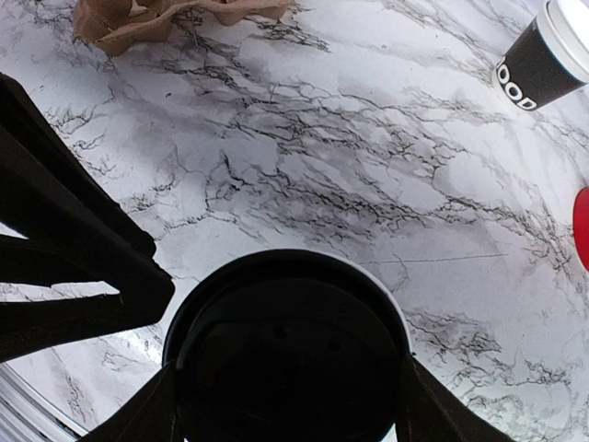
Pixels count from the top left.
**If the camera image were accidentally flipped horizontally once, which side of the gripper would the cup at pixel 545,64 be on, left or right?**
Left

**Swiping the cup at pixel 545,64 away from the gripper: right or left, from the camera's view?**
Right

